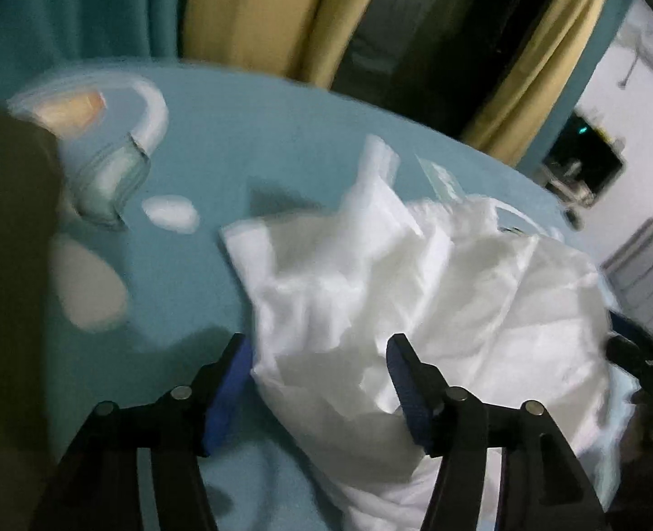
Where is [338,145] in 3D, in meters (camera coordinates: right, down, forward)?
(0.013, -0.124, 0.270)

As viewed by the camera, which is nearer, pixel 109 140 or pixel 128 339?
pixel 128 339

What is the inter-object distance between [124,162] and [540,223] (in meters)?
0.604

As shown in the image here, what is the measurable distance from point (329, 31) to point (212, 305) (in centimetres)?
41.4

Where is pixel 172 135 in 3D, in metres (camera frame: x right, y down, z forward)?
(-0.134, -0.115, 0.198)

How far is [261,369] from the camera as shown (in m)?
0.127

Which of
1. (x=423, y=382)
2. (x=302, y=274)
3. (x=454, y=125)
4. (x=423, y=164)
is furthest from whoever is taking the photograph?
(x=454, y=125)

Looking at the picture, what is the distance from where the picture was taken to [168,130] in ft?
0.658

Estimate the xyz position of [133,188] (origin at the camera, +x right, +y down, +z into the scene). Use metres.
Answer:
(-0.133, -0.054, 0.154)

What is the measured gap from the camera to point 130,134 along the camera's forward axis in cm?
18.2

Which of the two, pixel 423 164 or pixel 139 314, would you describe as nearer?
pixel 139 314

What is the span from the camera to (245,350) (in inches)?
4.02

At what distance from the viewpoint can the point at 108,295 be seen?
111 millimetres

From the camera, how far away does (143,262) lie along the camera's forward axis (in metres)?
0.129

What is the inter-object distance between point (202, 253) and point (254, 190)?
67 mm

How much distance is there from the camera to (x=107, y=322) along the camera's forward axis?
0.104 meters

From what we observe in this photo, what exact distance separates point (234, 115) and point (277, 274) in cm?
19.4

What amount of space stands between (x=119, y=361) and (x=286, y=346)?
85 millimetres

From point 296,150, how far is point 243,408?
8.34 inches

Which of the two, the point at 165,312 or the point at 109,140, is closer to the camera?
the point at 165,312

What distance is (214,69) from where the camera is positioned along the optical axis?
30.6 centimetres

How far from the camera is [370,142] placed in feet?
0.987

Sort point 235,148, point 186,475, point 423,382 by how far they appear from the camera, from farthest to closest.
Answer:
point 235,148
point 423,382
point 186,475
